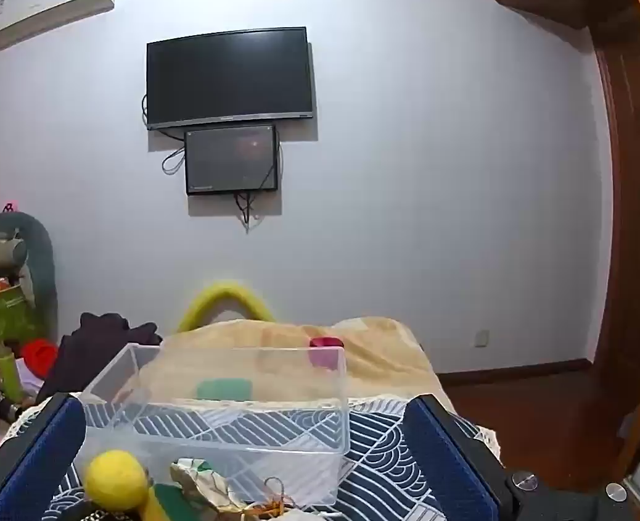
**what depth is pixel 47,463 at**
about 0.2ft

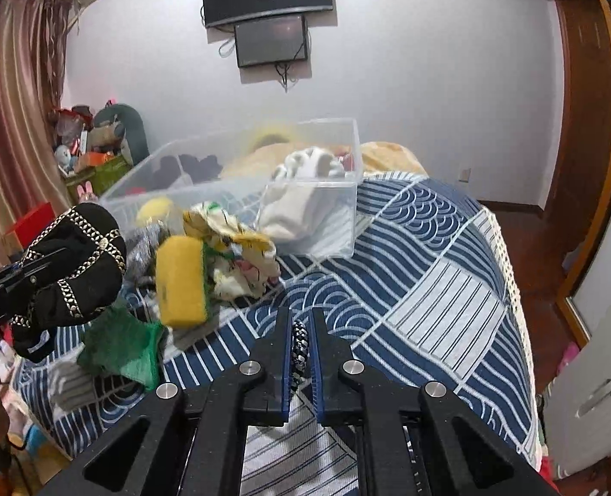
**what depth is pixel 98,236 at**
about 0.5ft

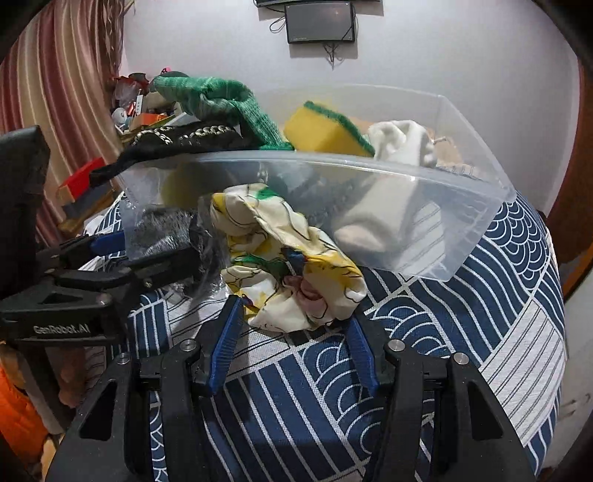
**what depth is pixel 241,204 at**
about 0.3ft

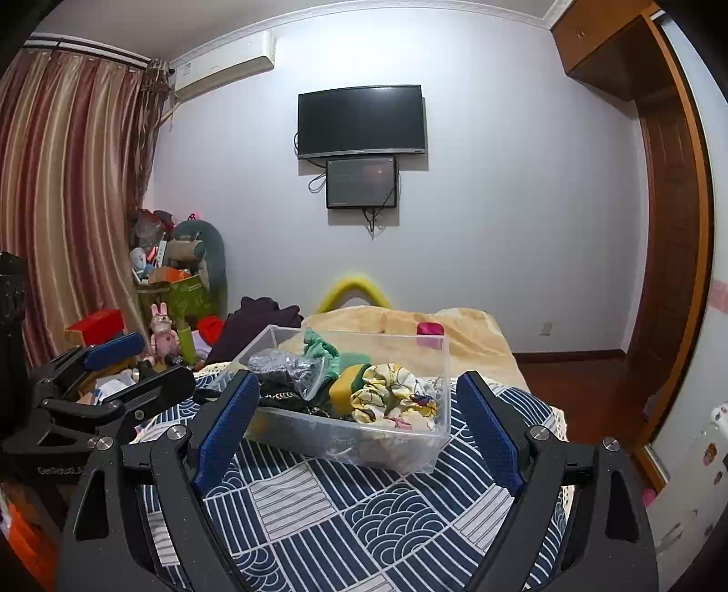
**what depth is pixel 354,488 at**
about 0.8ft

